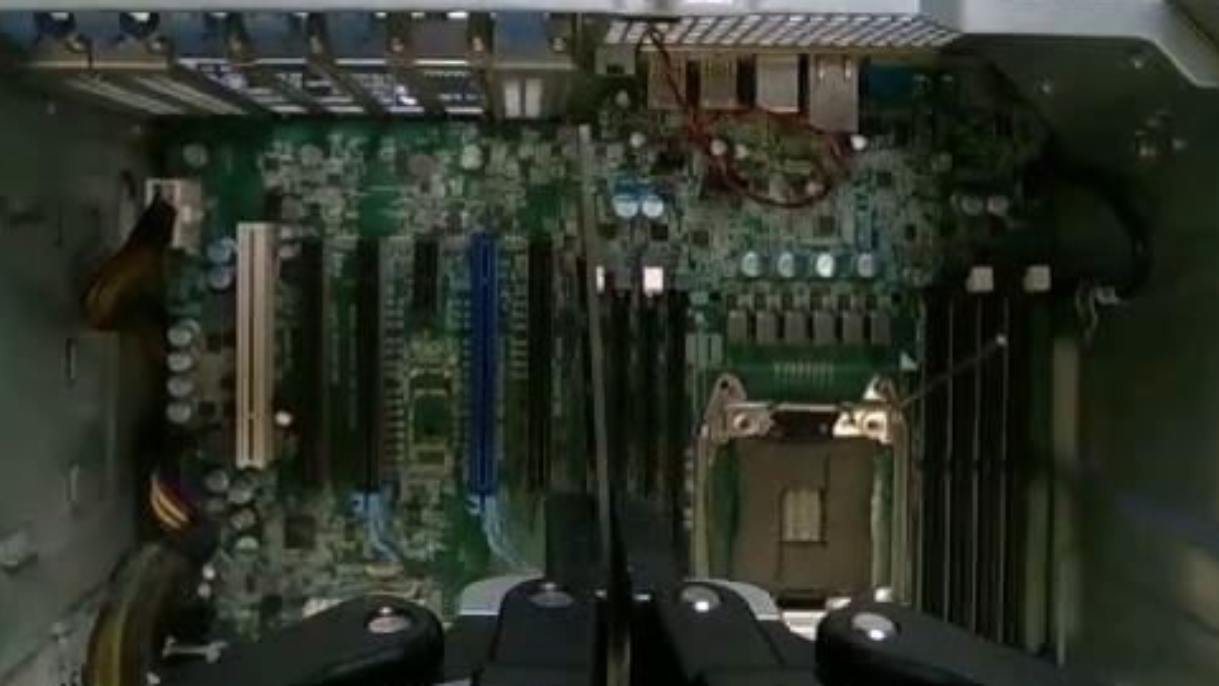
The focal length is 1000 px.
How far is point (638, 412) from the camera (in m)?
0.363
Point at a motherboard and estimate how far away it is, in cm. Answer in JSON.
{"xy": [377, 339], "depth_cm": 35.8}
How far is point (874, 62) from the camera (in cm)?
34.9
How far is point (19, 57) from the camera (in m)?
0.254
